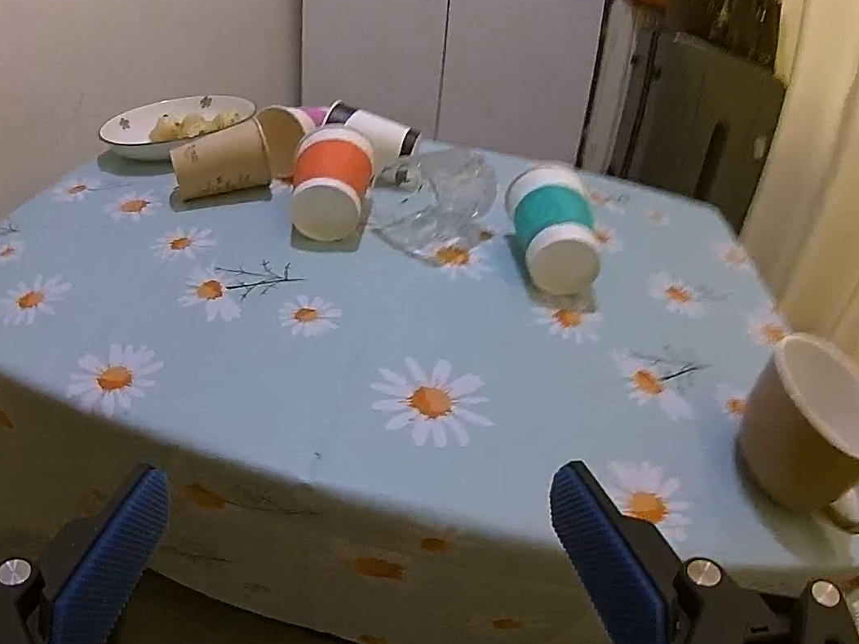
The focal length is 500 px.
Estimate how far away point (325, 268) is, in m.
0.373
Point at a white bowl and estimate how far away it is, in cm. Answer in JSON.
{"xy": [128, 130], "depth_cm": 58.8}
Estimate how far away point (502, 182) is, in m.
0.515
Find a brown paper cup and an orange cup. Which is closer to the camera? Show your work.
Brown paper cup: pixel (228, 159), depth ~ 43.0 cm
Orange cup: pixel (332, 159), depth ~ 38.9 cm
Comparison: 38.9 < 43.0
Closer to the camera: orange cup
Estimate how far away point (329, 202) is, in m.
0.375
